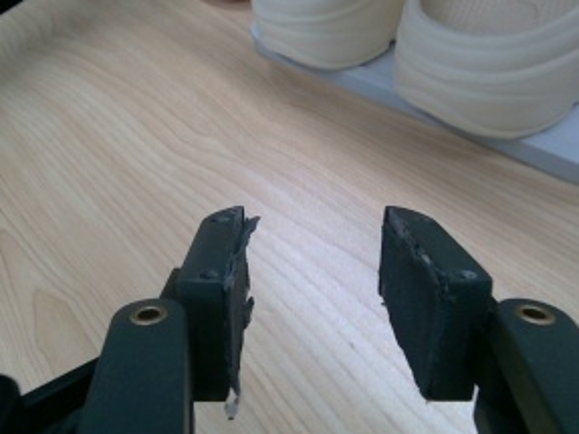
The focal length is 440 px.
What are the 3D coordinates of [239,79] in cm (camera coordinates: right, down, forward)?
(-3.4, -9.1, 29.1)

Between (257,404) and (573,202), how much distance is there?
16.4 cm

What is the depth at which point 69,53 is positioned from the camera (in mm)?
354

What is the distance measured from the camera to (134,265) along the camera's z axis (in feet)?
0.74

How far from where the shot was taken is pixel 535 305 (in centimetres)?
7.3

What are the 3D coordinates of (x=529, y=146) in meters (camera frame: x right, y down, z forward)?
(0.111, -0.033, 0.205)

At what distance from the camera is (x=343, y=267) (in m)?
0.20

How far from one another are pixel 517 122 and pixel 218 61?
0.653ft

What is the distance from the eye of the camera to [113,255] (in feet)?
0.76

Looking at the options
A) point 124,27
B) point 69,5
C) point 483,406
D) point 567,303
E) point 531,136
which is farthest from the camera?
point 69,5

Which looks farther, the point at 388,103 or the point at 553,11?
the point at 388,103

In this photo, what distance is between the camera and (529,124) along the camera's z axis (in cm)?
19.6

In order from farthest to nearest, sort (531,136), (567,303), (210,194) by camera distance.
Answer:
(210,194) → (531,136) → (567,303)

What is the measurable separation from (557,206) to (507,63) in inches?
2.73

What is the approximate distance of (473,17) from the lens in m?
0.21

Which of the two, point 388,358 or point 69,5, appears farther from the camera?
point 69,5

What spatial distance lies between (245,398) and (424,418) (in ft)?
0.23

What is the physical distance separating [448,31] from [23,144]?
28.1 centimetres

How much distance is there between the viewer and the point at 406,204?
8.42 inches

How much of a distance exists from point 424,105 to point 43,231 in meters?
0.22

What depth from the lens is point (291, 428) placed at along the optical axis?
0.557ft

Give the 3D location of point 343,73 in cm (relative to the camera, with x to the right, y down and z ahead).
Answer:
(3.2, -8.4, 25.8)

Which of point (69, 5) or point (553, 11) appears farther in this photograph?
point (69, 5)
